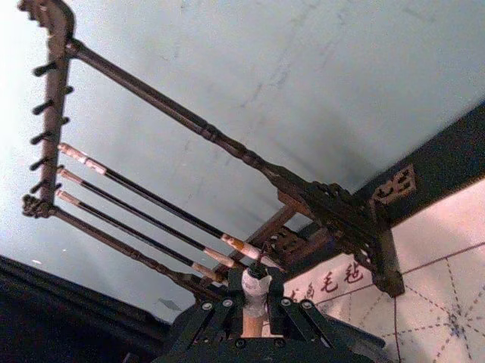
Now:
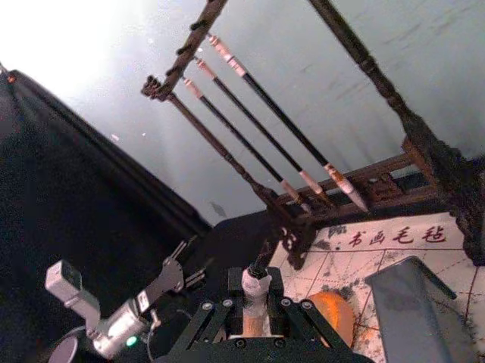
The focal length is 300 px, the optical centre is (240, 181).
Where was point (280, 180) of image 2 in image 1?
[191, 263]
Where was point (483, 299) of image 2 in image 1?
[408, 338]
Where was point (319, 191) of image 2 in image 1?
[231, 264]
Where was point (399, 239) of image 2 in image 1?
[326, 288]
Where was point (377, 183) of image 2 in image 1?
[279, 239]
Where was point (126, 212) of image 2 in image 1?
[65, 344]
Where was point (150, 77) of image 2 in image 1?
[26, 197]
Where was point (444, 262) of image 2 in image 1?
[367, 302]
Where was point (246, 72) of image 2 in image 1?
[107, 169]
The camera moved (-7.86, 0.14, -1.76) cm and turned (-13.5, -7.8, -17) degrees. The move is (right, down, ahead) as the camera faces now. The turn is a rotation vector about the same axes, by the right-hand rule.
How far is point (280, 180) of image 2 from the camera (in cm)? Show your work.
Same point in image 1: (191, 263)
Lens distortion: small
Without the rotation = (191, 263) rotated by (13.5, 7.8, 17) degrees = (222, 180)
Disparity in x = 222 - 280 = -58 px
Pixels from centre = 222 - 240 = -18 px
Depth = (focal length * move right - pixels from centre * move ahead) / disparity = (300 * (-7.86) - (-18) * (-1.76)) / (-58) = (-2358 - 31.68) / (-58) = -2389.68 / (-58) = 41.2 cm
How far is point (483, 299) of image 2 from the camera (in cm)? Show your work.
Same point in image 1: (408, 338)
Lens distortion: small
Without the rotation = (408, 338) rotated by (13.5, 7.8, 17) degrees = (400, 310)
Disparity in x = 400 - 483 = -83 px
Pixels from centre = 400 - 240 = 160 px
Depth = (focal length * move right - pixels from centre * move ahead) / disparity = (300 * (-7.86) - 160 * (-1.76)) / (-83) = (-2358 - (-281.6)) / (-83) = -2076.4 / (-83) = 25.0 cm
